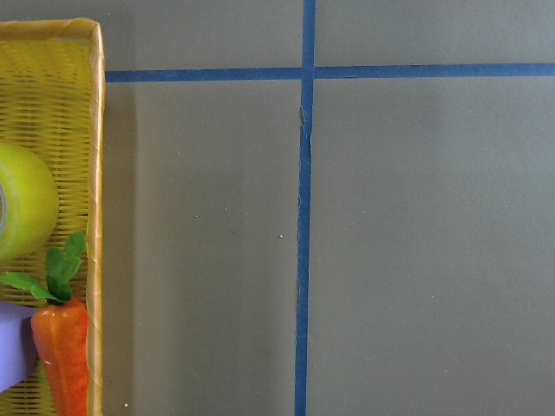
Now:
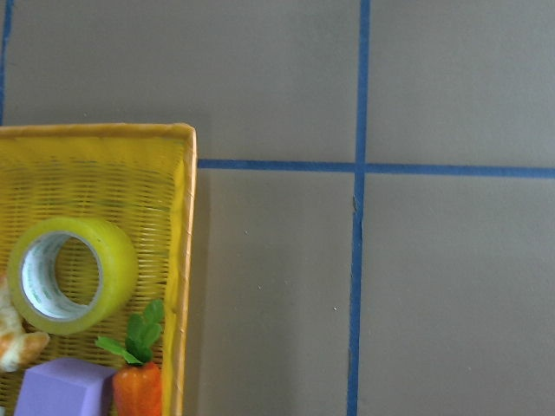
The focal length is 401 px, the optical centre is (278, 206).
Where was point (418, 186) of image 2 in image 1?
[375, 92]
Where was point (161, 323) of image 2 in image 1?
[82, 257]
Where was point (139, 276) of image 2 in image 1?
[59, 207]
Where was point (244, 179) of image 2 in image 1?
[175, 92]
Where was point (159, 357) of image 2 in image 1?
[85, 295]
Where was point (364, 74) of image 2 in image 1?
out of view
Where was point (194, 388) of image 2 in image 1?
[129, 329]
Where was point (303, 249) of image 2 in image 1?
[243, 170]
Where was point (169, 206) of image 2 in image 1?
[87, 126]
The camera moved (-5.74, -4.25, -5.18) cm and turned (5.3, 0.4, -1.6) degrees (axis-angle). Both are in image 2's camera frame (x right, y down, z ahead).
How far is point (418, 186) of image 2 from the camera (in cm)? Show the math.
Same point in image 1: (375, 92)
Lens distortion: small
Without the rotation = (375, 92) rotated by (-5.3, -0.4, 1.6) degrees = (373, 134)
Shift in y = 134 − 186 = -52 px
Pixels from centre = 134 − 206 = -72 px
Depth = (focal length × move down − pixels from centre × move ahead) ÷ shift = (401 × (-4.25) − (-72) × (-5.18)) ÷ (-52) = (-1704.25 − 372.96) ÷ (-52) = -2077.21 ÷ (-52) = 39.9 cm
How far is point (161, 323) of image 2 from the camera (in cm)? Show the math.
Same point in image 1: (82, 257)
Lens distortion: small
Without the rotation = (82, 257) rotated by (-5.3, -0.4, 1.6) degrees = (74, 290)
Shift in x = 74 − 161 = -87 px
Pixels from centre = 74 − 278 = -204 px
Depth = (focal length × move right − pixels from centre × move ahead) ÷ shift = (401 × (-5.74) − (-204) × (-5.18)) ÷ (-87) = (-2301.74 − 1056.72) ÷ (-87) = -3358.46 ÷ (-87) = 38.6 cm
